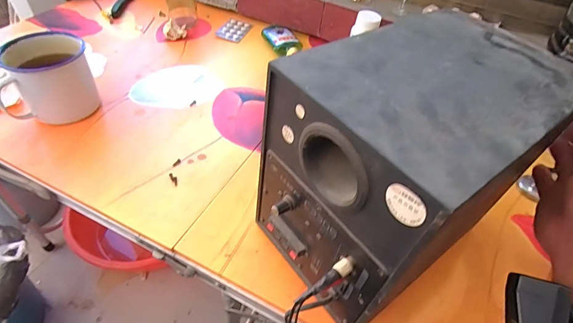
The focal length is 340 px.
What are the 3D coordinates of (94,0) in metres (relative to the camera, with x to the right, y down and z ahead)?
(-0.422, -0.353, 0.754)

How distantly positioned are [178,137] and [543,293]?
450 millimetres

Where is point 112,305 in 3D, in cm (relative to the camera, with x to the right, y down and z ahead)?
(-43.5, 35.9, 85.6)

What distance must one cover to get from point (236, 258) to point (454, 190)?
0.872 feet

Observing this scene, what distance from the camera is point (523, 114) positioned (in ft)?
0.809

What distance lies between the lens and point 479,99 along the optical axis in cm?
25.4

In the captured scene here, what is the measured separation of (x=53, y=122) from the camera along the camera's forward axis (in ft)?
1.652

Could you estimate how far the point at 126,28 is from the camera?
0.702m

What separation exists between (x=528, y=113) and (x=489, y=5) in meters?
0.516

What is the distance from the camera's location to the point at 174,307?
848 millimetres

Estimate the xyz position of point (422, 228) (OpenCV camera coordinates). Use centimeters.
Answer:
(8.0, 3.9, 20.2)

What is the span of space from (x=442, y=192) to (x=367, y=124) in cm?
6.1

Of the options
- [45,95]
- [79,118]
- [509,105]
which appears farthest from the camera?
[79,118]

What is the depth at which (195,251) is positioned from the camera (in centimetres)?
39.2

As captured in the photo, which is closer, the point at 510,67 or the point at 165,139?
the point at 510,67

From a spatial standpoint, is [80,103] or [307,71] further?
[80,103]

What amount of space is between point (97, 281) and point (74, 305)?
0.071m

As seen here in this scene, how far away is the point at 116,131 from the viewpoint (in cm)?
50.5

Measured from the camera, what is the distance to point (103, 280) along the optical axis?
2.920 feet

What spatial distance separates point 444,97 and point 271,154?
152 mm

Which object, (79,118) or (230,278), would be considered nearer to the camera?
(230,278)

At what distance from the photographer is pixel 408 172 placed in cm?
19.6

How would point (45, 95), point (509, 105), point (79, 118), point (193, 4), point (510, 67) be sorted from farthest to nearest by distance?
point (193, 4), point (79, 118), point (45, 95), point (510, 67), point (509, 105)
